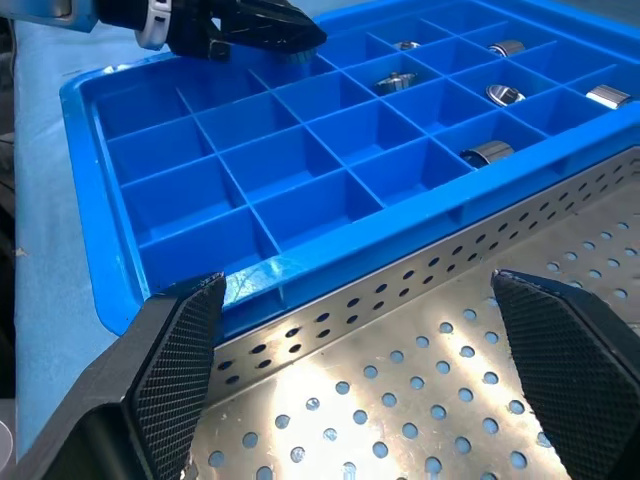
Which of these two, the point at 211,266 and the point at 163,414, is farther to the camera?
the point at 211,266

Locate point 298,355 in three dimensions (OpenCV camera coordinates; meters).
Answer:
(-0.007, 0.055, 0.186)

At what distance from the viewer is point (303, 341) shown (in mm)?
179

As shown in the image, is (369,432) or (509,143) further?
(509,143)

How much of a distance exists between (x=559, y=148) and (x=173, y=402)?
0.204m

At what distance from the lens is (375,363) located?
186 mm

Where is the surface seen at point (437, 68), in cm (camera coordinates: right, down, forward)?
(10.4, -14.1, 32.6)

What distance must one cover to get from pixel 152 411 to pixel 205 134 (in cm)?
20.7

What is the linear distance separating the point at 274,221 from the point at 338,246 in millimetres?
67

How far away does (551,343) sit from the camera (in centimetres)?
7.8

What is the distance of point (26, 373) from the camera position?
0.192 m

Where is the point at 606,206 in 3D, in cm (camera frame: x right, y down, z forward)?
(18.2, -2.0, 24.2)

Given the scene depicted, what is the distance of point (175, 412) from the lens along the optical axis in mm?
71

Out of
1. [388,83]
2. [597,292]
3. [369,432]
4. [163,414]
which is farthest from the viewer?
[388,83]

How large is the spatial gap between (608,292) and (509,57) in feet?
0.605

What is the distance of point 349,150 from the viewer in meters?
0.275

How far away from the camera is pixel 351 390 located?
0.179m

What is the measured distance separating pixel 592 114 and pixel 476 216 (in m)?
0.134

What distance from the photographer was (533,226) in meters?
0.221

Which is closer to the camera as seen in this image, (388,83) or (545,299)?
(545,299)

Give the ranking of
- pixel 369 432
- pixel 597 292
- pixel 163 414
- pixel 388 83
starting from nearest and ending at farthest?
pixel 163 414 → pixel 369 432 → pixel 597 292 → pixel 388 83

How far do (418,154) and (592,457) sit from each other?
192 millimetres

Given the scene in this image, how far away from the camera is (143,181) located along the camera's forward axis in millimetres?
221
